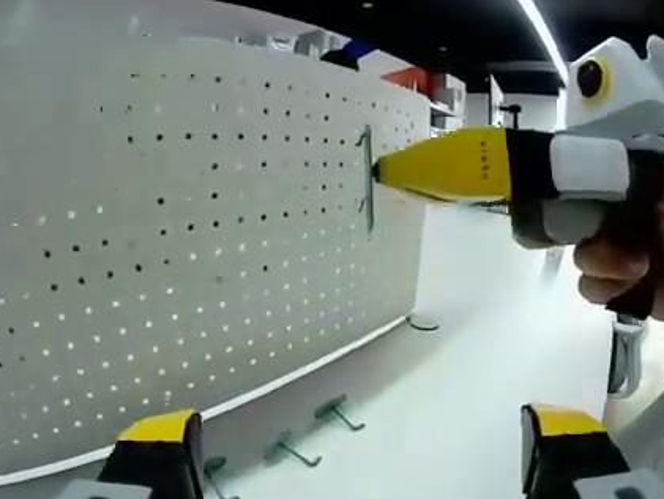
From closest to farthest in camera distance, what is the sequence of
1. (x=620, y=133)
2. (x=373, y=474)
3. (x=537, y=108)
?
(x=620, y=133) < (x=373, y=474) < (x=537, y=108)

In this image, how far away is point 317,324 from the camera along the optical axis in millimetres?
408

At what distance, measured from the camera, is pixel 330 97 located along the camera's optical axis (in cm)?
34.4

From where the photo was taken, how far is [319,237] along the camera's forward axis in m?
0.379

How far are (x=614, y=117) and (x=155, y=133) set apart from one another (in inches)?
12.04

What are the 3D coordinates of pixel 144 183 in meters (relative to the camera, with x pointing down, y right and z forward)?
(-0.052, -0.151, 0.233)

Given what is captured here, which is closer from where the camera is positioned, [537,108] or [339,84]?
[339,84]

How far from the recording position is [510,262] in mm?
889

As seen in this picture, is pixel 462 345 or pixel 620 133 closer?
pixel 620 133

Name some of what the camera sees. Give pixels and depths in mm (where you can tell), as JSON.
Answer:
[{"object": "green hook", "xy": [366, 174]}, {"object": "white pegboard", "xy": [134, 251], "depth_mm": 239}]

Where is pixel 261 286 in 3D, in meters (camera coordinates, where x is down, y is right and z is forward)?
(0.038, -0.073, 0.336)

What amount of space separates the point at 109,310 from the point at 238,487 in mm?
186

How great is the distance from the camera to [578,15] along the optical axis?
215.5 cm

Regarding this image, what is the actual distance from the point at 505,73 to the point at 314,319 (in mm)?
5521

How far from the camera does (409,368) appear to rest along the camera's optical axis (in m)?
0.419

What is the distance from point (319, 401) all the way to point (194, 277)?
19.7 centimetres

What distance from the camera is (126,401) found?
24.7 cm

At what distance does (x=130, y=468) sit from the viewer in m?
0.064
